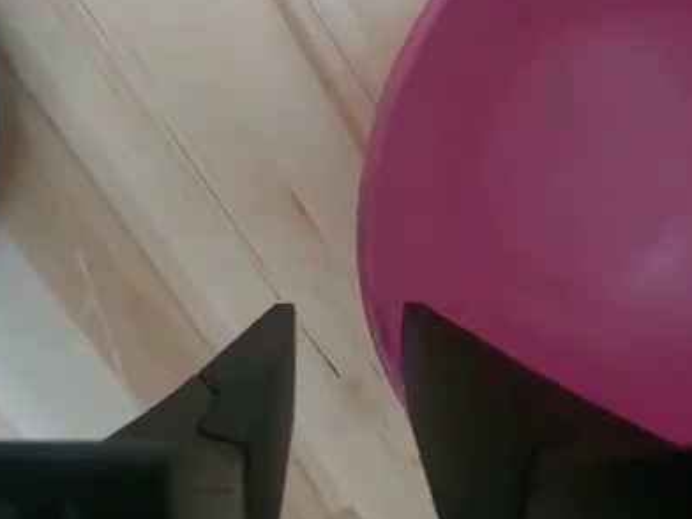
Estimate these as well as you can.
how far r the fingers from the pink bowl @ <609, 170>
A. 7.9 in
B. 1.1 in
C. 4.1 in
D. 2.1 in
C.
